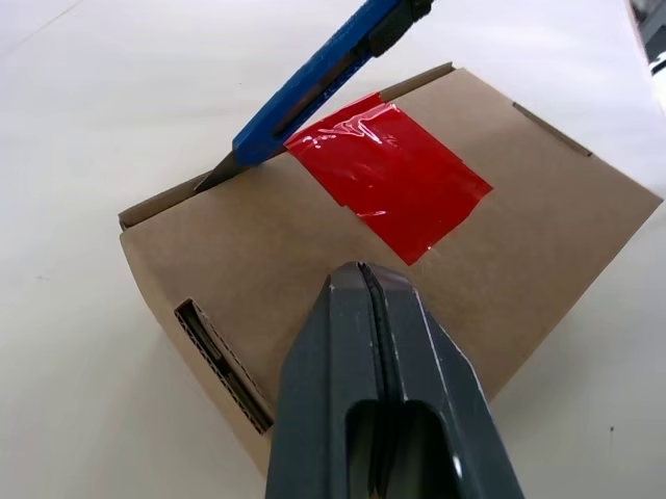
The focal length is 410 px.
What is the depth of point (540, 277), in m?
0.115
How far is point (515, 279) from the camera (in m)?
0.114
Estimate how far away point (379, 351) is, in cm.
6.3
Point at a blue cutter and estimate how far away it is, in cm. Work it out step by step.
Pixel: (313, 78)
Edges: (294, 74), (322, 104)
Size in pixels = sqrt((322 - 294)^2 + (104 - 74)^2) = 41 px
Real size ≈ 1.2 cm
Distance = focal length * real size / size in pixels = 410 * 1.2 / 41 = 12.0 cm
